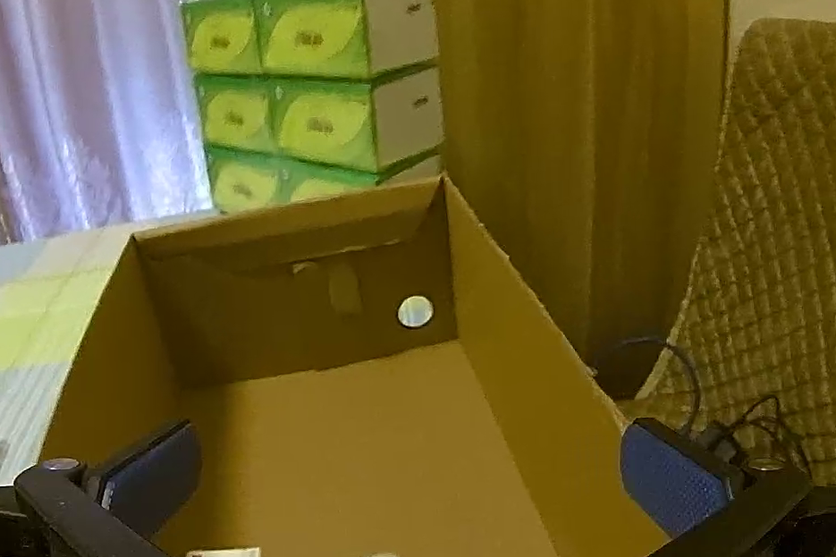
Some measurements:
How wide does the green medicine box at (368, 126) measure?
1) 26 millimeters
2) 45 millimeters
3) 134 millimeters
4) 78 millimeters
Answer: 4)
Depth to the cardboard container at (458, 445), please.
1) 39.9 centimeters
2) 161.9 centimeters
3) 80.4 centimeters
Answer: 1)
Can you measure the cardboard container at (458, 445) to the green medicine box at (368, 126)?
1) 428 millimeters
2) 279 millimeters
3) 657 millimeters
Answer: 2)
